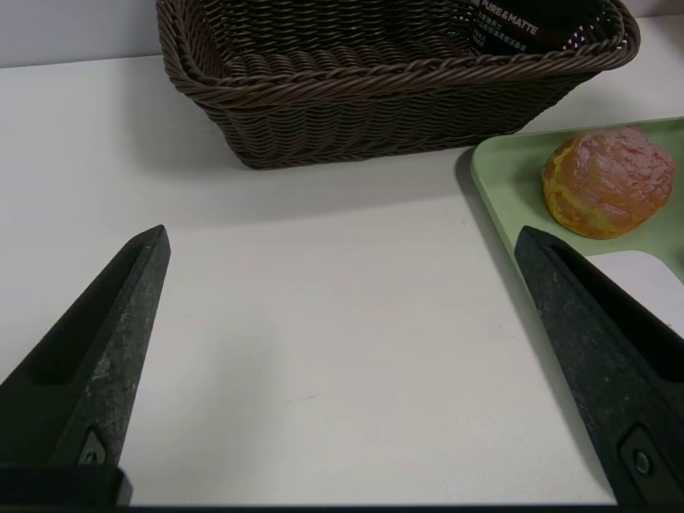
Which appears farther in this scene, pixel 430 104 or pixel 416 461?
pixel 430 104

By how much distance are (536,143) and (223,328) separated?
0.901 feet

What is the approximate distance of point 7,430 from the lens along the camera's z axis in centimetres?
6.0

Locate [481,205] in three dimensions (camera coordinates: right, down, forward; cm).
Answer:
(9.9, -3.6, 34.3)

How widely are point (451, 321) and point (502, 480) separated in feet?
0.292

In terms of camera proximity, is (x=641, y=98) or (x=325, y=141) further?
(x=641, y=98)

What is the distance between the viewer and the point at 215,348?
268 millimetres

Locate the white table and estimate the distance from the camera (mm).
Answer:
[290, 342], 274 mm

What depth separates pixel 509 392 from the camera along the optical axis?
0.269 meters

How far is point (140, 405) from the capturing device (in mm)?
246

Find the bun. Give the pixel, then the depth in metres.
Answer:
(607, 179), 0.300 metres

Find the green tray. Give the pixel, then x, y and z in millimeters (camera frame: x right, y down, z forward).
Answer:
(496, 184), at (112, -53, 352)

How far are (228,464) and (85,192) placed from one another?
218 mm

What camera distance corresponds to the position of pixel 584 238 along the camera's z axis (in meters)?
0.331

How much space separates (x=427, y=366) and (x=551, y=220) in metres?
0.146

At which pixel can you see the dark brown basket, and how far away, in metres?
[377, 91], 0.261 metres

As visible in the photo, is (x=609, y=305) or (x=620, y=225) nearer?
(x=609, y=305)

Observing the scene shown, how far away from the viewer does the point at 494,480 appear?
0.243 m

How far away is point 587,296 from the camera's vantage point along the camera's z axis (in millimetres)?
96

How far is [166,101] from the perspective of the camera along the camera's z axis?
38.1 centimetres

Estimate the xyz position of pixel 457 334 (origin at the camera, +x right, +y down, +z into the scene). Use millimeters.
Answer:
(68, 47, 286)
